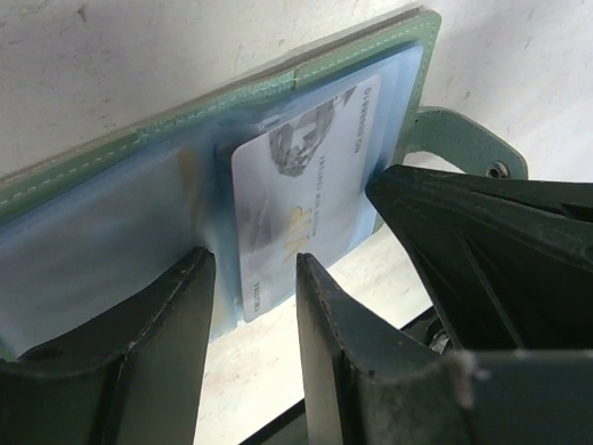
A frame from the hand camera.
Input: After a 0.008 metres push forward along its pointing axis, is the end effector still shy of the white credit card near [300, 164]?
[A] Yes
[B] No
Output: A
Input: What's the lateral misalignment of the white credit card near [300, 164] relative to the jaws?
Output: 1.4 centimetres right
